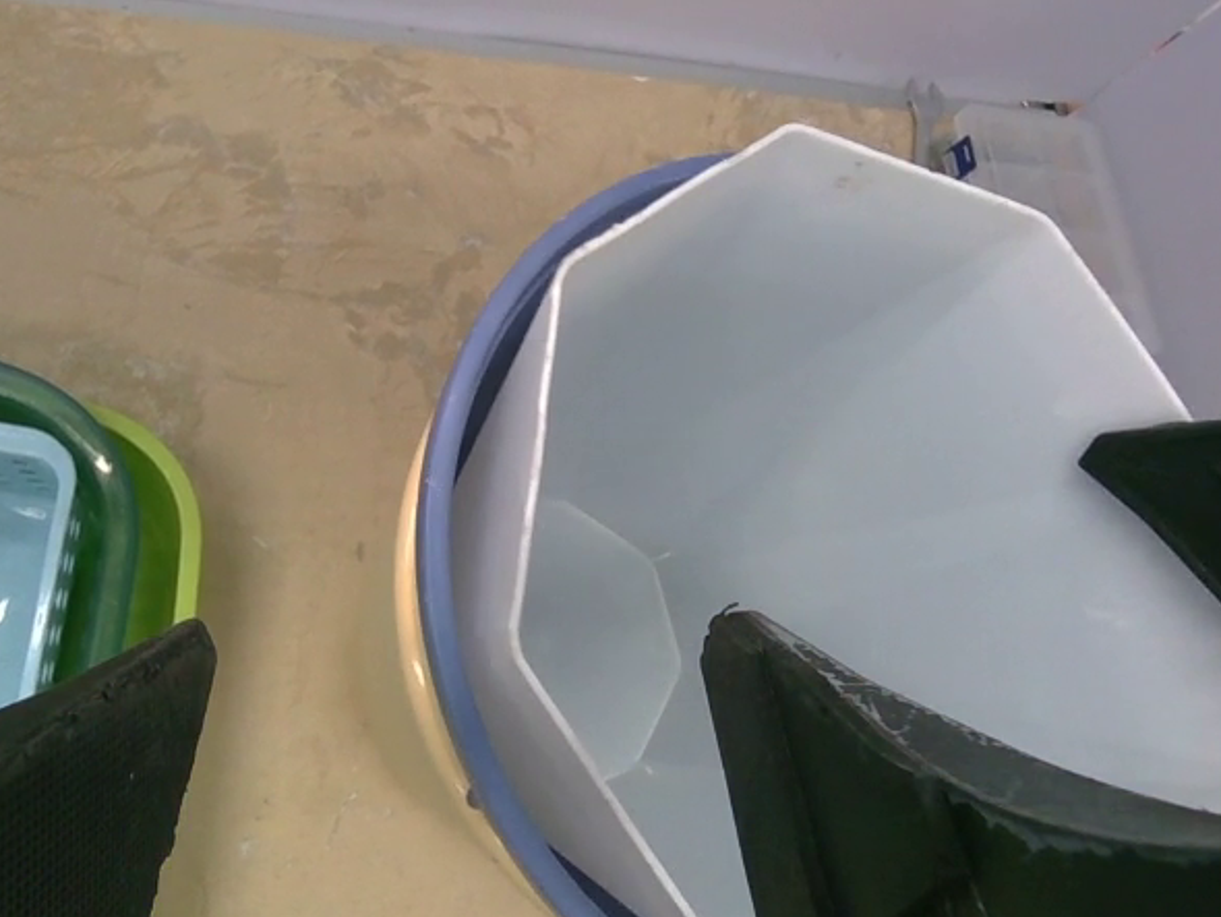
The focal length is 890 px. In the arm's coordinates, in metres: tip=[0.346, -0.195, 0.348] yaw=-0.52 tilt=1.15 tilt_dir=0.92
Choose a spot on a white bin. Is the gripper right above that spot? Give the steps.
White bin: pixel (832, 359)
Spot straight below the gripper: (309, 715)
Error right in the image ≈ 0.161 m
Error up in the image ≈ 0.121 m
Image right, in the arm's axes = (cos(yaw), sin(yaw)) = (cos(-0.52), sin(-0.52)) = (0.868, -0.497)
Image up, in the arm's axes = (-sin(yaw), cos(yaw)) = (0.497, 0.868)
Move = error right · image right + error up · image up = 0.161 · (0.868, -0.497) + 0.121 · (0.497, 0.868) = (0.200, 0.025) m
New position = tip + move = (0.346, -0.195) + (0.200, 0.025) = (0.546, -0.170) m
Length of the move = √(0.200² + 0.025²) = 0.202 m
Lined up (within 0.02 m)? 0.202 ≥ 0.02, so no
